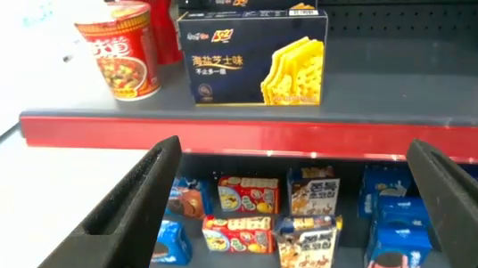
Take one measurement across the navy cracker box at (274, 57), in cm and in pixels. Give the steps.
Real size ≈ 15.8 cm
Opposite edges: (185, 58), (324, 57)
Size in pixels = √((324 - 185)² + (58 - 57)²) = 139 px
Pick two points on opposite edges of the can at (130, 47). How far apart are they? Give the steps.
Real size ≈ 7.5 cm
Opposite edges: (98, 65), (152, 36)
Size in pixels = √((152 - 98)² + (65 - 36)²) = 61 px
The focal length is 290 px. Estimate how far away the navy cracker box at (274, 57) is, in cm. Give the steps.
Depth = focal length · real size / size in pixels = 290 · 15.8 / 139 = 33.0 cm
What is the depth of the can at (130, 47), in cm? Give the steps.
Depth = focal length · real size / size in pixels = 290 · 7.5 / 61 = 35.7 cm
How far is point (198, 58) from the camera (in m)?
0.33
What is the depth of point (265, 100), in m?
0.36
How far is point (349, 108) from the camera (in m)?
0.36
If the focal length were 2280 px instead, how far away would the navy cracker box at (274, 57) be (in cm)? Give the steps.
Depth = focal length · real size / size in pixels = 2280 · 15.8 / 139 = 259.2 cm
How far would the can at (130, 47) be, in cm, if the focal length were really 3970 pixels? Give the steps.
Depth = focal length · real size / size in pixels = 3970 · 7.5 / 61 = 488.1 cm
